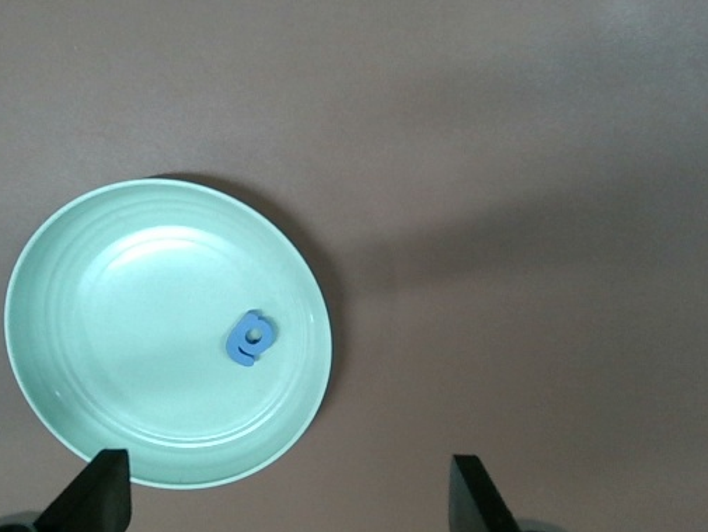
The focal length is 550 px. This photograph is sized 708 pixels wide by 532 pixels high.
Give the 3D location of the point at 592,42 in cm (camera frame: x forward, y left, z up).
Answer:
(31.2, -13.3, 12.5)

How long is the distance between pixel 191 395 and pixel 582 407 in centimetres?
25.8

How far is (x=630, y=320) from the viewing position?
0.350 meters

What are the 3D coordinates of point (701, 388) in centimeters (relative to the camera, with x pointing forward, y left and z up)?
(36.1, -22.5, -7.9)

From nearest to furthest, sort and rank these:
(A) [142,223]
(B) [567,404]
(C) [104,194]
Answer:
(C) [104,194]
(A) [142,223]
(B) [567,404]

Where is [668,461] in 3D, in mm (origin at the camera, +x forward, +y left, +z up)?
(373, -212, -132)

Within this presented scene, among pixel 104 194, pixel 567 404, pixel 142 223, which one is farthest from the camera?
pixel 567 404

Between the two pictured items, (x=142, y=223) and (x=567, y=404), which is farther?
(x=567, y=404)

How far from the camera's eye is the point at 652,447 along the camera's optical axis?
1.216 feet

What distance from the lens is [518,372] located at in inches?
14.05

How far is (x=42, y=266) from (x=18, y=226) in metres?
0.035

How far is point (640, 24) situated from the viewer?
310 mm

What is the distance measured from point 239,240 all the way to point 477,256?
0.146 meters

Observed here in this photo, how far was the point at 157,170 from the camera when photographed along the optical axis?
1.063 feet

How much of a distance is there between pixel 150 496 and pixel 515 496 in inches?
10.12

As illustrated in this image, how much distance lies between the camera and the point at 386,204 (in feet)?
1.085

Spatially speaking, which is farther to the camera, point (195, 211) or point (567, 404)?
point (567, 404)

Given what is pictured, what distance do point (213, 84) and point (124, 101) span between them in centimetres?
5.5

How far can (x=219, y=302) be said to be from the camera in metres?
0.339

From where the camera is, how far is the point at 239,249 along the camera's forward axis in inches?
12.97

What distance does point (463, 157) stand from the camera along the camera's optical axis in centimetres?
32.5

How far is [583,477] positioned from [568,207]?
0.188 m

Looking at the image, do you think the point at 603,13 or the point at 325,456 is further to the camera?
the point at 325,456
